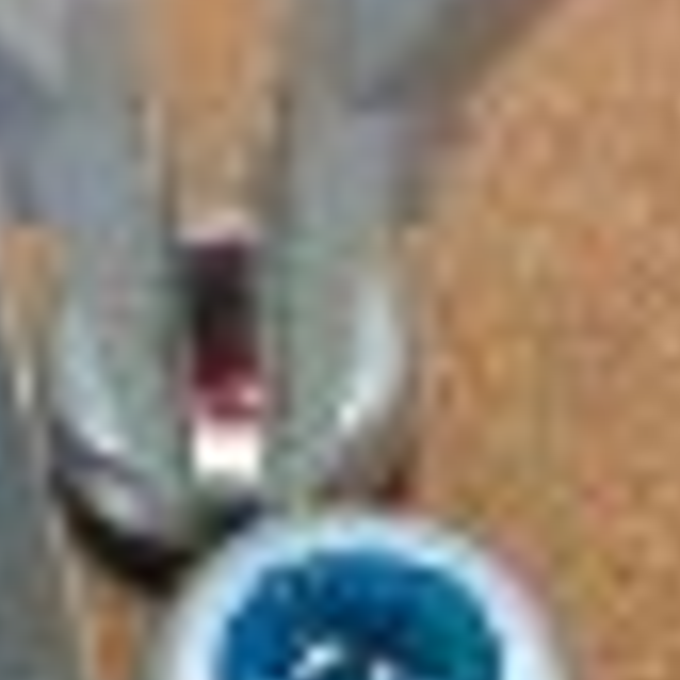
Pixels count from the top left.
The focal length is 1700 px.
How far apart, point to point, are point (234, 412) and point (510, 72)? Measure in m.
0.153 m
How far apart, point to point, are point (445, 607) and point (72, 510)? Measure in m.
0.082 m
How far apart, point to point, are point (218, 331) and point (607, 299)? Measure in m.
0.098 m
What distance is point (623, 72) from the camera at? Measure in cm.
40.6 cm
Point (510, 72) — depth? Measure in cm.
40.6 cm
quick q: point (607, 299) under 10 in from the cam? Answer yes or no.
no
